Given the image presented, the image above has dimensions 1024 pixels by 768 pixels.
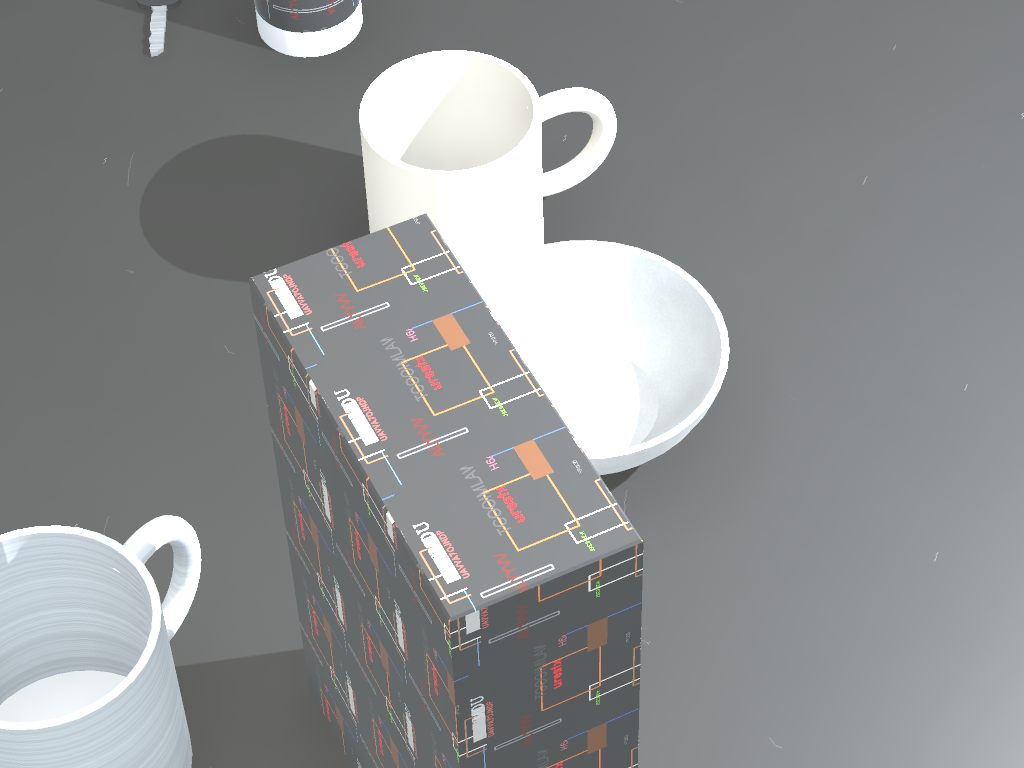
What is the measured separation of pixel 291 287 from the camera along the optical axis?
30.88 inches

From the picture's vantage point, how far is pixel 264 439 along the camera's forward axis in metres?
1.036

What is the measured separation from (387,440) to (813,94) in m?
0.471

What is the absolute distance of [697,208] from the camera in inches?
43.85

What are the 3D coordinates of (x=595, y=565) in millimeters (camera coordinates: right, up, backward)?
(23, -50, -717)

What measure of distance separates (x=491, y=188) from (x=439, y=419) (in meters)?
0.297

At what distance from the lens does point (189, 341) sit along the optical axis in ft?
3.514

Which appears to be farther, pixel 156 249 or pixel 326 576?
pixel 156 249

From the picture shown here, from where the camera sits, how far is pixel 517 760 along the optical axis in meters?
0.772

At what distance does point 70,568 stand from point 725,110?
395mm

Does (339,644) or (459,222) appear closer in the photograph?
(339,644)

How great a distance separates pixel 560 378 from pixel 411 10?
0.239 meters

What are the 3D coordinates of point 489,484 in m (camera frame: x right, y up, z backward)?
(-0.006, -0.029, -0.733)

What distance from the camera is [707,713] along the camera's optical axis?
947 millimetres

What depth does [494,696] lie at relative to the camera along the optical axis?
2.431 feet

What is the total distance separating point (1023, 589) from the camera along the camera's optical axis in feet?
3.214
